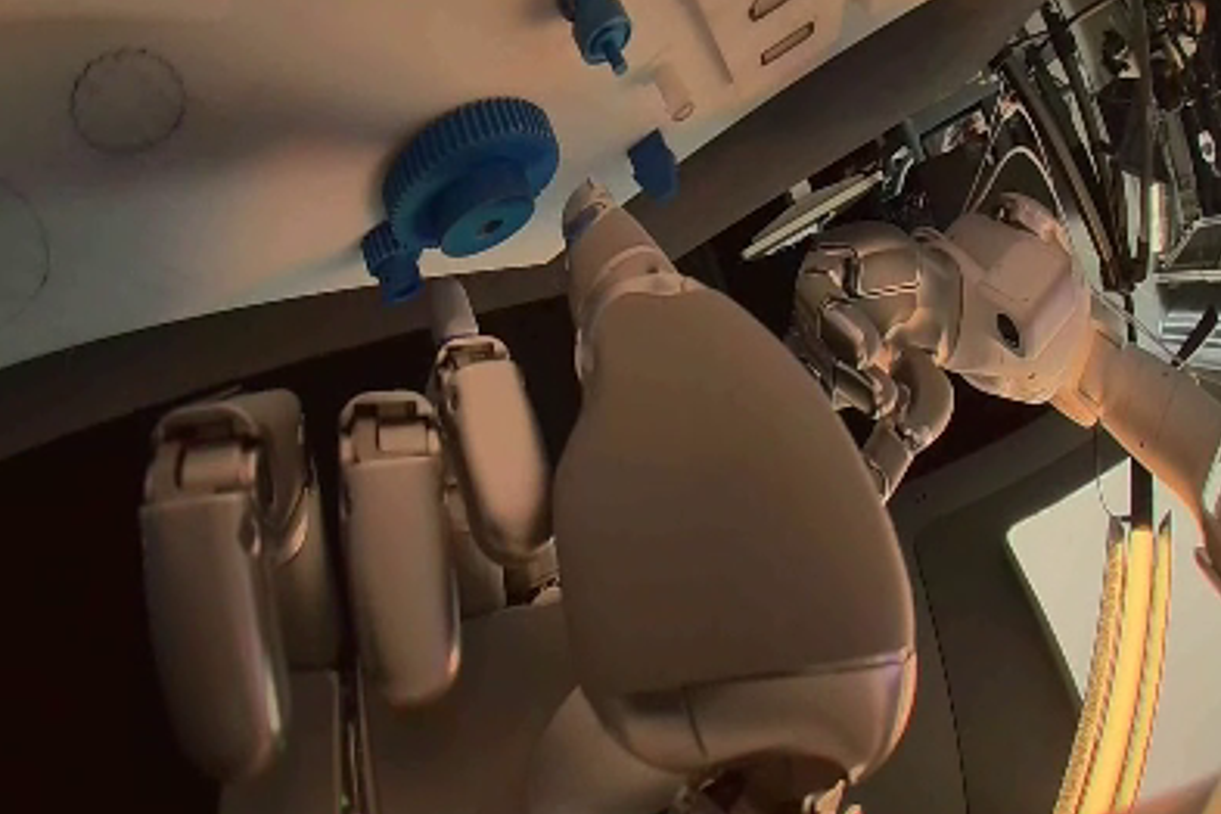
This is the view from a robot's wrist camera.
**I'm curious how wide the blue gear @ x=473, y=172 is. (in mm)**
56mm

